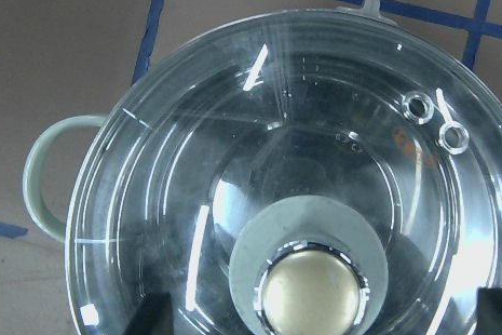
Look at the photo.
From the wrist cam's viewpoint, getting the tool on the lid at (275, 206) means going up.
The gripper's remaining advance to be level with the lid at (275, 206) is 6 cm.
Measured against the claw, the lid at (275, 206) lies left.
